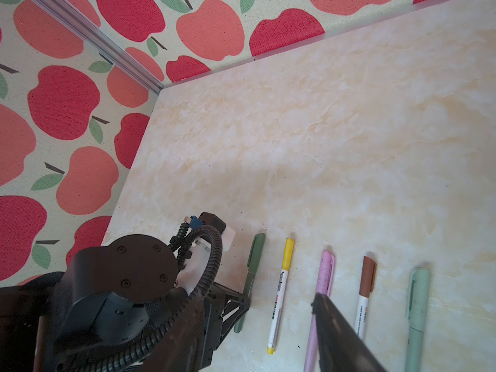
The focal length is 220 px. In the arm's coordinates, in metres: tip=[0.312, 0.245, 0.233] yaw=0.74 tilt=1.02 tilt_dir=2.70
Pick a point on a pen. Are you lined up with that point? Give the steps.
Pen: pixel (288, 240)
Spot straight below the gripper: (348, 296)
Offset right in the picture ≈ -0.069 m
Offset up in the picture ≈ 0.068 m
Picture right, in the arm's axes = (cos(yaw), sin(yaw)) = (cos(0.74), sin(0.74)) = (0.738, 0.674)
Picture up, in the arm's axes = (-sin(yaw), cos(yaw)) = (-0.674, 0.738)
Move = offset right · picture right + offset up · picture up = -0.069 · (0.738, 0.674) + 0.068 · (-0.674, 0.738) = (-0.097, 0.004) m
New position = tip + move = (0.312, 0.245) + (-0.097, 0.004) = (0.215, 0.249) m
Length of the move = √((-0.097)² + 0.004²) = 0.097 m
Lined up (within 0.02 m)? 0.097 ≥ 0.02, so no
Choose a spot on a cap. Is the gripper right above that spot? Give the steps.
Cap: pixel (367, 277)
Spot straight below the gripper: (348, 296)
Offset right in the picture ≈ 0.026 m
Offset up in the picture ≈ 0.018 m
Picture right, in the arm's axes = (cos(yaw), sin(yaw)) = (cos(0.74), sin(0.74)) = (0.738, 0.674)
Picture up, in the arm's axes = (-sin(yaw), cos(yaw)) = (-0.674, 0.738)
Move = offset right · picture right + offset up · picture up = 0.026 · (0.738, 0.674) + 0.018 · (-0.674, 0.738) = (0.007, 0.031) m
New position = tip + move = (0.312, 0.245) + (0.007, 0.031) = (0.319, 0.276) m
Length of the move = √(0.007² + 0.031²) = 0.032 m
Lined up (within 0.02 m)? 0.032 ≥ 0.02, so no
